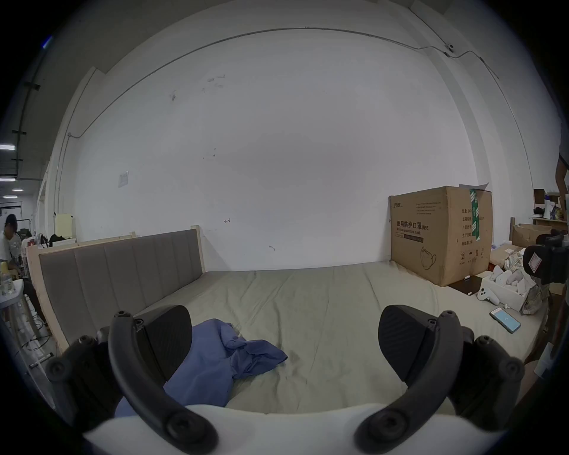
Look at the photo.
* **range to point (252, 242):** 1.255 meters.
* **camera-to-point (395, 126) distance:** 1.079 meters.
* **3D distance between point (395, 126) and point (252, 242):** 1.568 meters.
* **depth at point (381, 137):** 1.108 meters.
